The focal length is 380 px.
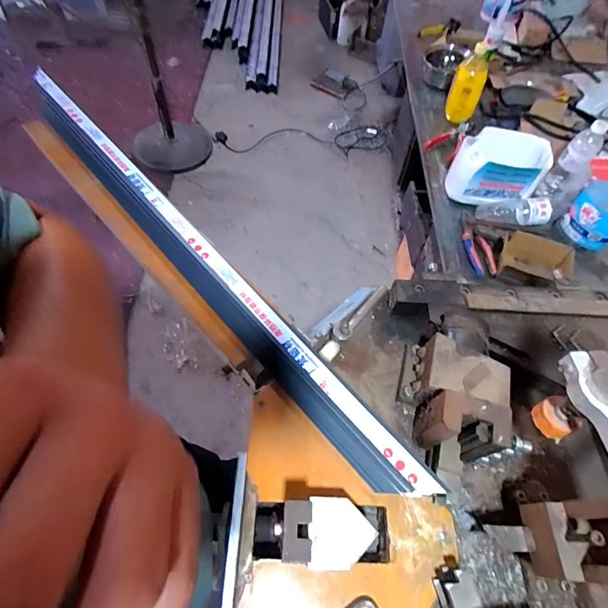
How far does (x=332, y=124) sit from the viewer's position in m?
2.659

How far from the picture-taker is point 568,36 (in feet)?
4.819

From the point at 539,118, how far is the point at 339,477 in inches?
47.01

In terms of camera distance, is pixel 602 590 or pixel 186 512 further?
pixel 602 590

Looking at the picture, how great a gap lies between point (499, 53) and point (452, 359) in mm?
1389

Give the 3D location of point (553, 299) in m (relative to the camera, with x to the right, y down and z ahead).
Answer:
(0.417, -0.007, 0.640)

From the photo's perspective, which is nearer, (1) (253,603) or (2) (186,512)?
(2) (186,512)

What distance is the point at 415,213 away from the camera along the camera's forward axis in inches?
60.09

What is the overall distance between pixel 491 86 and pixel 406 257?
80.3 centimetres

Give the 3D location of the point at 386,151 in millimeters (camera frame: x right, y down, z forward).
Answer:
(534, -991, 2484)

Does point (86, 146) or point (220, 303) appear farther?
point (86, 146)

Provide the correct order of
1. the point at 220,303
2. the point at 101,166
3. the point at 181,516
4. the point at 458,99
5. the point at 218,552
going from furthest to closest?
the point at 458,99 → the point at 101,166 → the point at 220,303 → the point at 218,552 → the point at 181,516

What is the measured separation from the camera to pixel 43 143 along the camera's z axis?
904 mm

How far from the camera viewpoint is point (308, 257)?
199.6cm

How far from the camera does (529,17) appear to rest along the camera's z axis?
1488mm

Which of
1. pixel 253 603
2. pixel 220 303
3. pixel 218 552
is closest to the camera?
pixel 253 603

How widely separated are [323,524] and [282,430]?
0.459 ft

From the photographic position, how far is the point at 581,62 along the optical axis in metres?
1.471

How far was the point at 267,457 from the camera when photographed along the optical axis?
537 mm

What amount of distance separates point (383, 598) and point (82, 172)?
97.0 centimetres

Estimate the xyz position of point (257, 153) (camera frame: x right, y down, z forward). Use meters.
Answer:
(-0.308, -0.986, 2.515)

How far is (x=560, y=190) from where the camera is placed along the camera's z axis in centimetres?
101.2

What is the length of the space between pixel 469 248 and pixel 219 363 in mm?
1149
